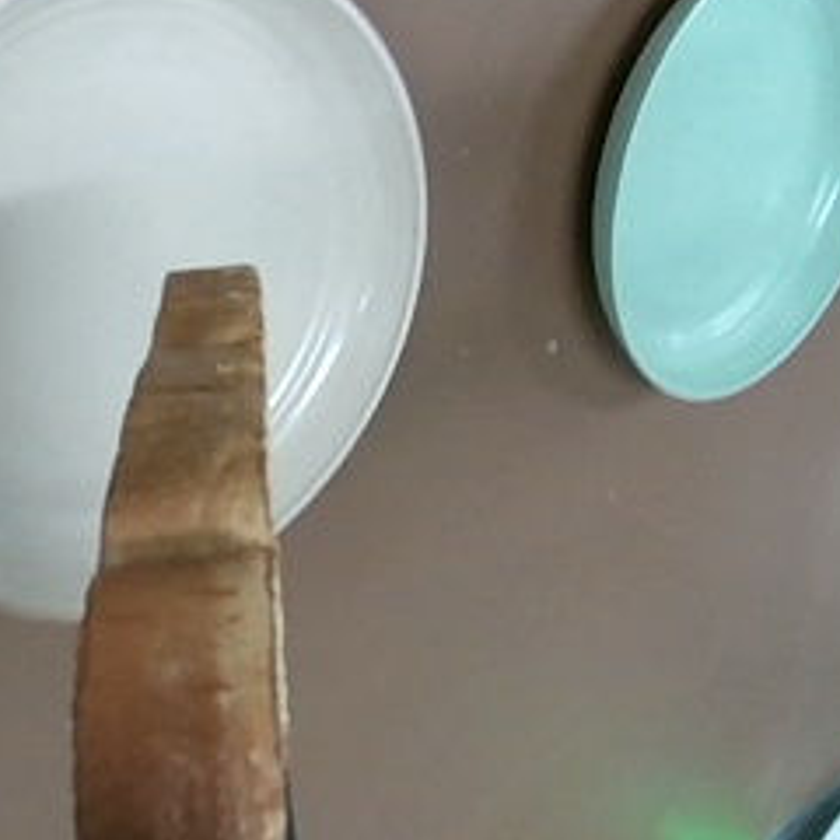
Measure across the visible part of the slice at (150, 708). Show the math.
Physical size: about 1.9 cm
Edges: (75, 708), (285, 708)
Size in the image = 285 - 75 = 210 px
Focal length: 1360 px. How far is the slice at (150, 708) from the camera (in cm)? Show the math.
Depth = focal length * physical size / size in the image = 1360 * 1.9 / 210 = 12.3 cm
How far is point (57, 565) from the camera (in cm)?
40.1
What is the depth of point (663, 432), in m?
0.634
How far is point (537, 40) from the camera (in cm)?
49.6
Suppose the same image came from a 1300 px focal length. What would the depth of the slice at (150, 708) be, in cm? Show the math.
Depth = focal length * physical size / size in the image = 1300 * 1.9 / 210 = 11.8 cm
